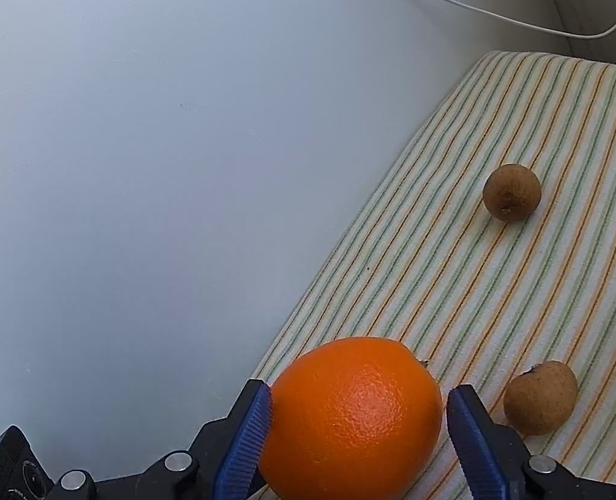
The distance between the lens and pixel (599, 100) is 13.8 cm.
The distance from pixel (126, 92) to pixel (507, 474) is 18.7 cm.
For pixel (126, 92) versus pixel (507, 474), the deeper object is pixel (126, 92).
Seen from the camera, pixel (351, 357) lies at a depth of 11.9 cm.
